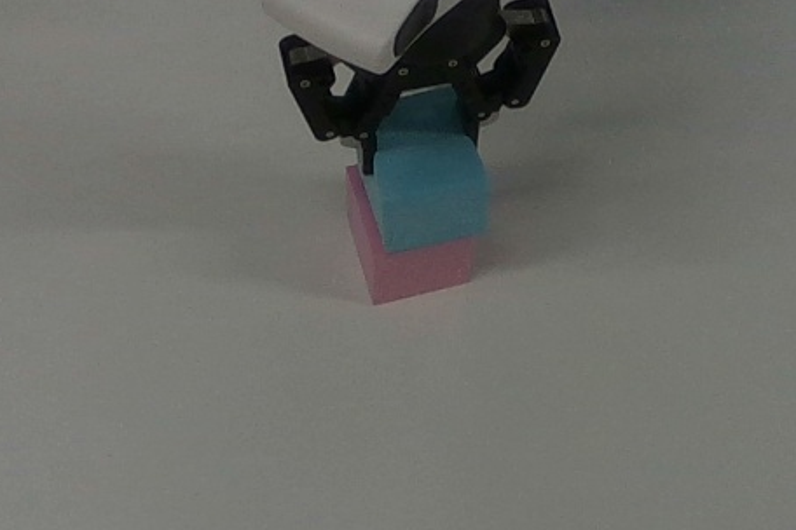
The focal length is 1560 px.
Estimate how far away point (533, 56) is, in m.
0.787
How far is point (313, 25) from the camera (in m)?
0.649
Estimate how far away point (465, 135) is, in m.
0.848
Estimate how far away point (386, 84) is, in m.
0.769
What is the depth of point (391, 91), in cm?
77.9
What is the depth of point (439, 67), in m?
0.778
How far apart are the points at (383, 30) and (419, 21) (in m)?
0.025
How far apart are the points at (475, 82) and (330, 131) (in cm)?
7.9
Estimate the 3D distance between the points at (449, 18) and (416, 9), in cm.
6.1
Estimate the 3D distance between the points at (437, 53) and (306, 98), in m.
0.082
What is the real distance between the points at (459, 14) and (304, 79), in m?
0.094
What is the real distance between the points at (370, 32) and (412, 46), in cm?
8.0
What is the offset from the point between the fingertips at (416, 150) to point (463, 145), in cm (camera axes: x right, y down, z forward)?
2.6, -0.2, -0.7
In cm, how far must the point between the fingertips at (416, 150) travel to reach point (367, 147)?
4.2
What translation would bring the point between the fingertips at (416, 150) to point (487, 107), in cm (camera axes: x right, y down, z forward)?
3.8, -1.7, -4.2
